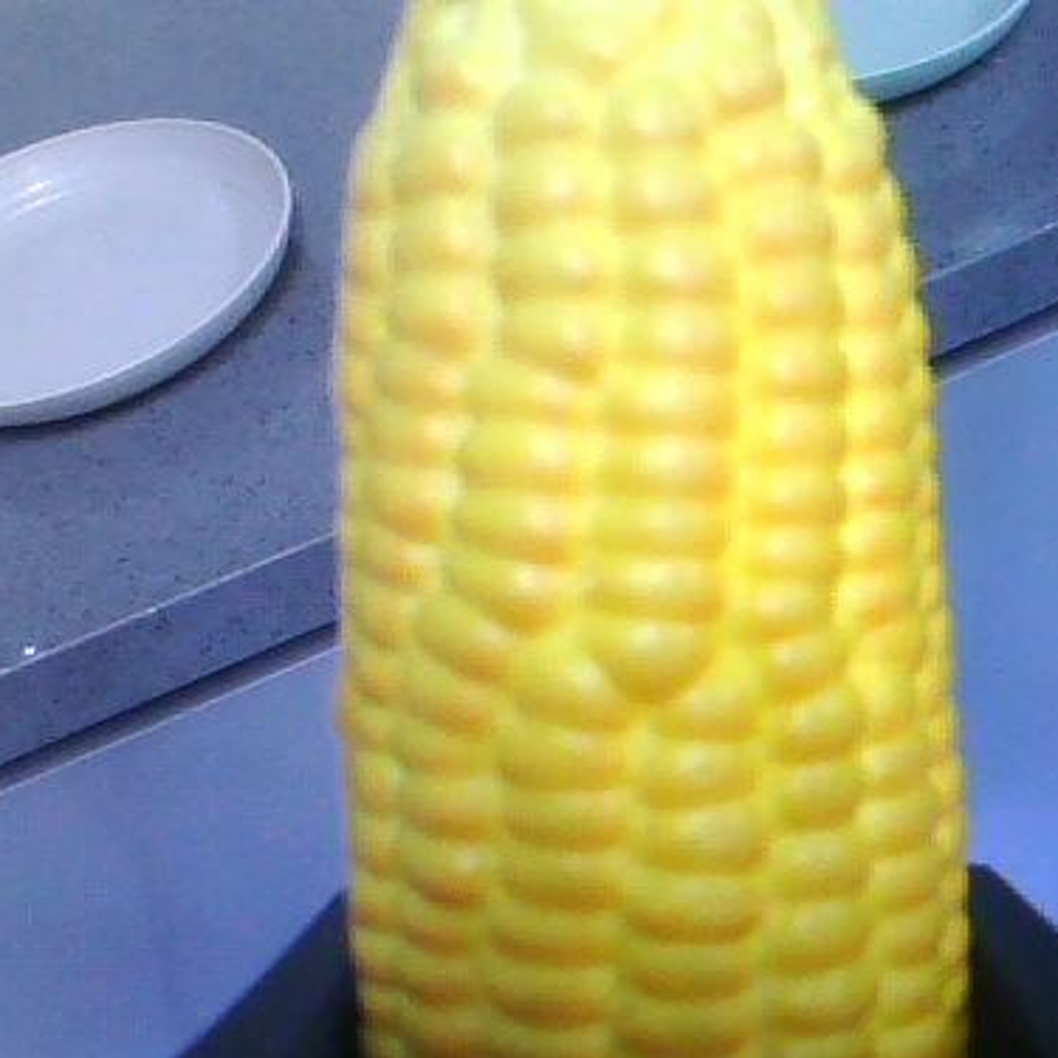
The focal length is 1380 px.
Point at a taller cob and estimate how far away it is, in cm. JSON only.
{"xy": [647, 703], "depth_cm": 8.6}
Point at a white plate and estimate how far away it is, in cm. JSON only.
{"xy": [83, 266], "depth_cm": 63.8}
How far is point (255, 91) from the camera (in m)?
0.733
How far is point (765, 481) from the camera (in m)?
0.086
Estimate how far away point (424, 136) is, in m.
0.090
